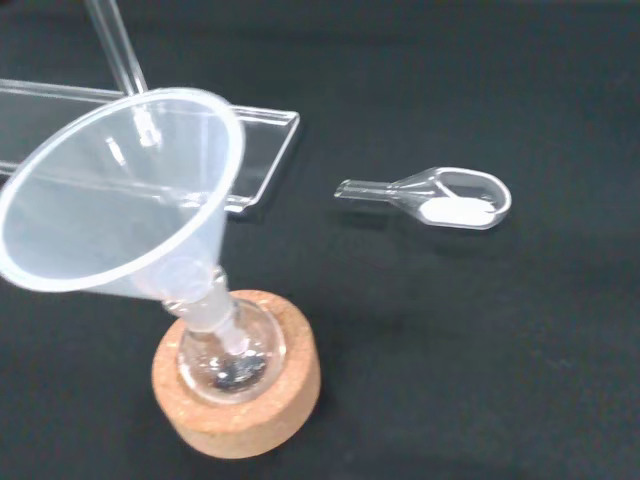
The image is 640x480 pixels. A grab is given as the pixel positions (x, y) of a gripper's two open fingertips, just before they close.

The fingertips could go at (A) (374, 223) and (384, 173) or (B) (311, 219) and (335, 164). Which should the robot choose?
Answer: A

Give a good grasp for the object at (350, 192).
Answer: [[419, 242], [432, 164]]

